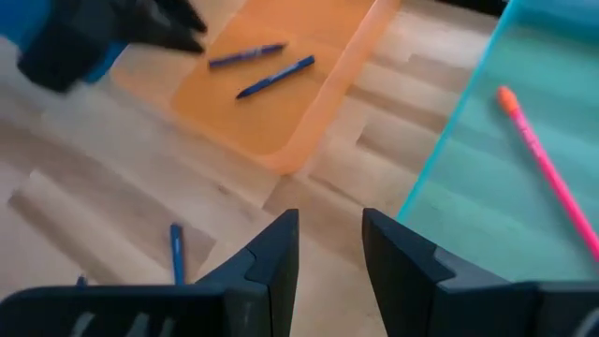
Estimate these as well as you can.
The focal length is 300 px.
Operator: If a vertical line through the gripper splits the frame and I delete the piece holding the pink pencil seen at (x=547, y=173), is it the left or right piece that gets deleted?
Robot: Right
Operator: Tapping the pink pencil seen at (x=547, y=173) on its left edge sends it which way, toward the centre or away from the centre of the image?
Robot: Away from the centre
